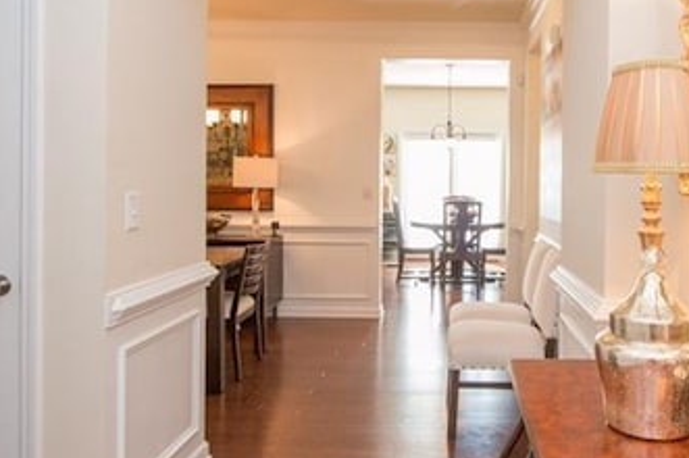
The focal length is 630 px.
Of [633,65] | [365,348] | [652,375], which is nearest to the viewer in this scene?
[652,375]

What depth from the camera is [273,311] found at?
5896 mm

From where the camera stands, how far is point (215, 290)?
397 cm

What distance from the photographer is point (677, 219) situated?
63.4 inches

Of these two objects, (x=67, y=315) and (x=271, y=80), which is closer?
(x=67, y=315)

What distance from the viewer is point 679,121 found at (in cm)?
114

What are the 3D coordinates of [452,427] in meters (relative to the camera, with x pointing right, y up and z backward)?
(0.56, -1.00, -3.14)

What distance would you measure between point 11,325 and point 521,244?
4292 mm

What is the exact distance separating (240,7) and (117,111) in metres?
3.67

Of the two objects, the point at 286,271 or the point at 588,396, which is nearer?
the point at 588,396

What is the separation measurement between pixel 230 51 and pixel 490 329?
413 cm

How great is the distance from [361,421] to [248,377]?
1122 millimetres

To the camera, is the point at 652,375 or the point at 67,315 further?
the point at 67,315

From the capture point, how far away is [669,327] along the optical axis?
980mm

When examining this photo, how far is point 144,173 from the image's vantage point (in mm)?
2453

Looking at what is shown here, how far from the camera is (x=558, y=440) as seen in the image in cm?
102

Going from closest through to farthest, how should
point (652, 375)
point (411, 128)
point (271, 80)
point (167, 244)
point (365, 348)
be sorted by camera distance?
point (652, 375) → point (167, 244) → point (365, 348) → point (271, 80) → point (411, 128)

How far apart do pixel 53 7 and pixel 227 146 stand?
3993mm

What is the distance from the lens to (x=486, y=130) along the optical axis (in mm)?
10282

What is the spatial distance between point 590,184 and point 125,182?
62.3 inches

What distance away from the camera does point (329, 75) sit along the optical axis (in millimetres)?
6016

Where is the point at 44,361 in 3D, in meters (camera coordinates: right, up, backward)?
(-0.95, -0.43, -2.28)

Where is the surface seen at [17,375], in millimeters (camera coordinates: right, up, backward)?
(-1032, -477, -2298)
